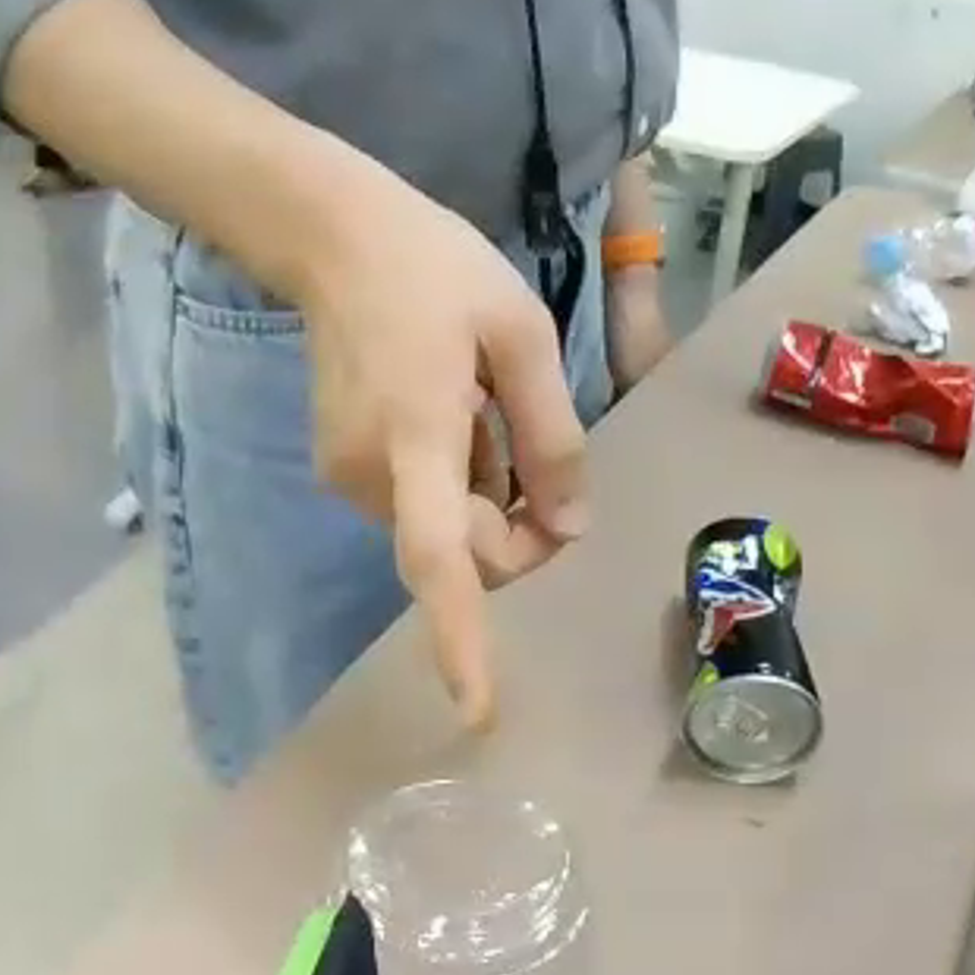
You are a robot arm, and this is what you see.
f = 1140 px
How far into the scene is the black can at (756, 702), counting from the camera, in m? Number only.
0.401
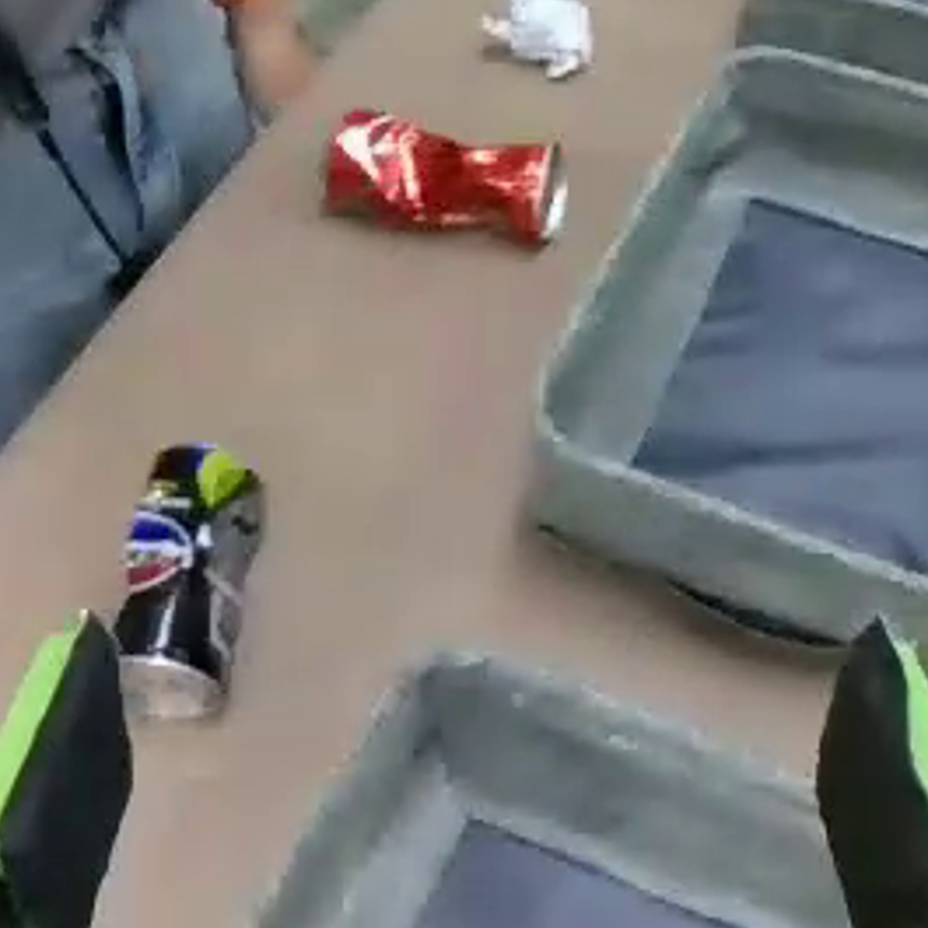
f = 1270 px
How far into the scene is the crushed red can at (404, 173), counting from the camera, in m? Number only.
0.670
